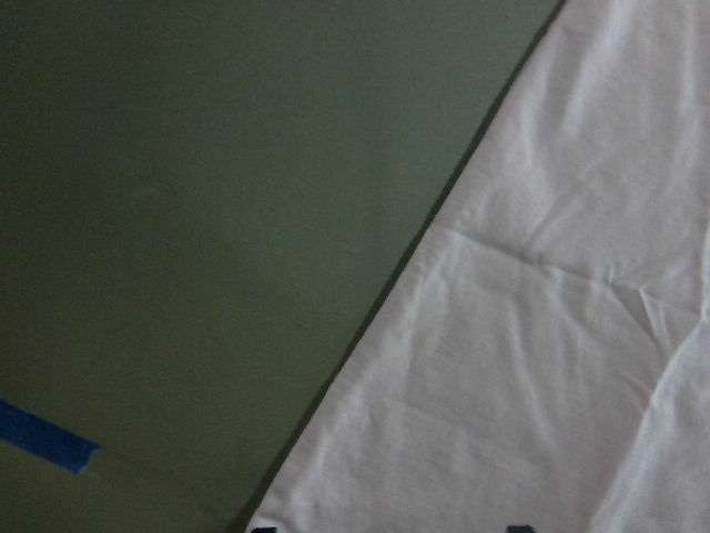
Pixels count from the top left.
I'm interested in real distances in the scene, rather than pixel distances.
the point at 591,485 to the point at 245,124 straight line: 178 millimeters
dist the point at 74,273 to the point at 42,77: 60 millimeters
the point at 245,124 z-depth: 167 millimeters
